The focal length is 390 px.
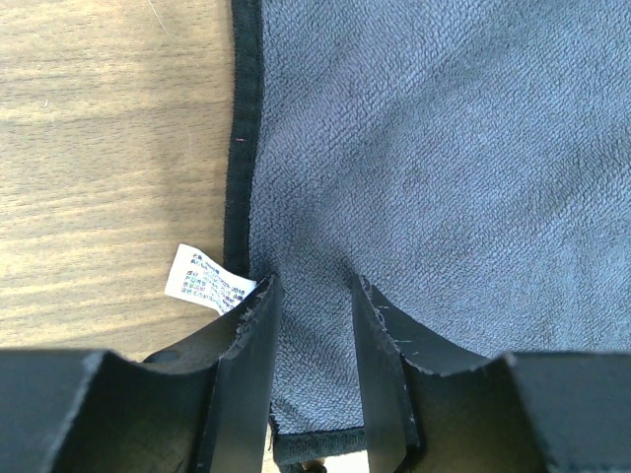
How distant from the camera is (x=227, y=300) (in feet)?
0.476

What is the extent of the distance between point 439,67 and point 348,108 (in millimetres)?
36

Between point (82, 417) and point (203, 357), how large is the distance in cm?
4.0

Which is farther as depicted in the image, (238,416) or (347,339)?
(347,339)

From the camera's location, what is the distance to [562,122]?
0.145 metres

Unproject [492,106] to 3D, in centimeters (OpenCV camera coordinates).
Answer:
(6.6, -4.7, 14.1)

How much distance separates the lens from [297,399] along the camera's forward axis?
0.510ft

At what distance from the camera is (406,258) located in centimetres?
15.0

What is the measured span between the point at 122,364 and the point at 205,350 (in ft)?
0.129

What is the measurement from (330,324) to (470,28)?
0.396ft

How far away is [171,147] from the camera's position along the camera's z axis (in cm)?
13.7

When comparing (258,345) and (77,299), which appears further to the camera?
(77,299)

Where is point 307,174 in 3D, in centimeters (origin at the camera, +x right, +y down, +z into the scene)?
(-0.3, -2.2, 14.0)

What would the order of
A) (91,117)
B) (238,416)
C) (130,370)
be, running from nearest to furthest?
1. (130,370)
2. (238,416)
3. (91,117)

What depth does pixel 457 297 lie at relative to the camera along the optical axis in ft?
0.512

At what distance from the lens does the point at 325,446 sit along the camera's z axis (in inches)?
6.28

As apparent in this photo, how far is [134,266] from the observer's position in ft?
0.481
